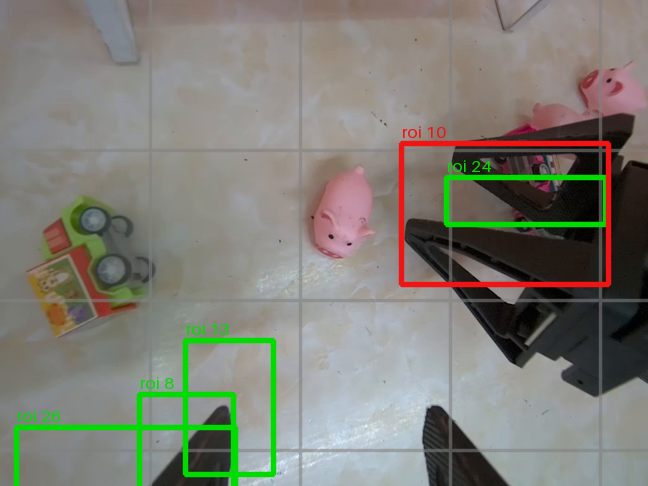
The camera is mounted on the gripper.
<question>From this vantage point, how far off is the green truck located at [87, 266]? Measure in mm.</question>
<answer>135 millimetres</answer>
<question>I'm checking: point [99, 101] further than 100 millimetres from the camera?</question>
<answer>yes</answer>
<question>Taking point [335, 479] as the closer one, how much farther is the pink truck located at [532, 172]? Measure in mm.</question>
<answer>35 millimetres</answer>
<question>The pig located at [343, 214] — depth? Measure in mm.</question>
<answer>172 millimetres</answer>
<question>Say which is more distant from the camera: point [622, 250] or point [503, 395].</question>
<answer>point [503, 395]</answer>
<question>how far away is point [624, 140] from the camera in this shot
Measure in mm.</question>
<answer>126 millimetres</answer>
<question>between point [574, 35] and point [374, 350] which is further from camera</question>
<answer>point [574, 35]</answer>
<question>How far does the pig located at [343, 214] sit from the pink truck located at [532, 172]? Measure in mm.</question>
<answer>146 millimetres</answer>
